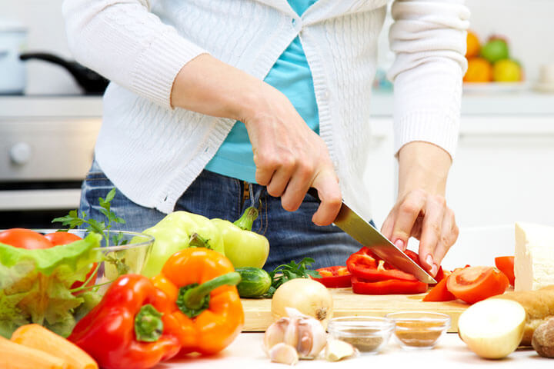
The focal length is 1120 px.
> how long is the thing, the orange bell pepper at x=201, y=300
0.4 feet
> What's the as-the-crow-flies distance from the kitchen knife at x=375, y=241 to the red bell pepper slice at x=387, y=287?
0.2 feet
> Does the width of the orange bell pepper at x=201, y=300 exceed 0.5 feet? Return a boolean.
false
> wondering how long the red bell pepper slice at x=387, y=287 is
0.3 feet
